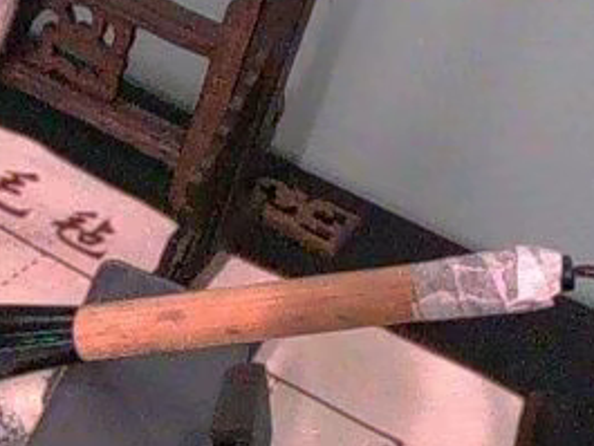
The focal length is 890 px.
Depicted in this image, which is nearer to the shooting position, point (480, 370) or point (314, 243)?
point (480, 370)

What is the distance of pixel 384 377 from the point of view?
352 mm

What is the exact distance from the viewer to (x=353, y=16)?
422mm

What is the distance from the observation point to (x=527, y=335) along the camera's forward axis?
407 mm

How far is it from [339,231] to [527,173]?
0.097 meters

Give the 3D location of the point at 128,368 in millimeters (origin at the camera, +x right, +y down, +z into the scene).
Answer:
(-44, 38, 248)

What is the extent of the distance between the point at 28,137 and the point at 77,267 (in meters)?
0.085

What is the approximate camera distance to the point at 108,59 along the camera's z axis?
0.332 m

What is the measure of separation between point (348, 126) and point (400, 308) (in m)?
0.259

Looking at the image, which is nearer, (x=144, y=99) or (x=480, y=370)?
(x=480, y=370)

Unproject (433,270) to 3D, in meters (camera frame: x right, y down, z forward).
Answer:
(0.031, 0.011, 0.200)

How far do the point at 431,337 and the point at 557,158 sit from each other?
0.109 metres

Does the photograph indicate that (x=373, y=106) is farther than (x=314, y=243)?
Yes

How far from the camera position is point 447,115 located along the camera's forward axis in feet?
1.400

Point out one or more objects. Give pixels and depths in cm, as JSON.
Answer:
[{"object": "brush handle", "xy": [254, 308], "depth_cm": 21.4}]

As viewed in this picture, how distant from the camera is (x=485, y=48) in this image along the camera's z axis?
40.4 cm

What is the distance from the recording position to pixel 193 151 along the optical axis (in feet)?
1.046

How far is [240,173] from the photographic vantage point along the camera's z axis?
1.080 ft
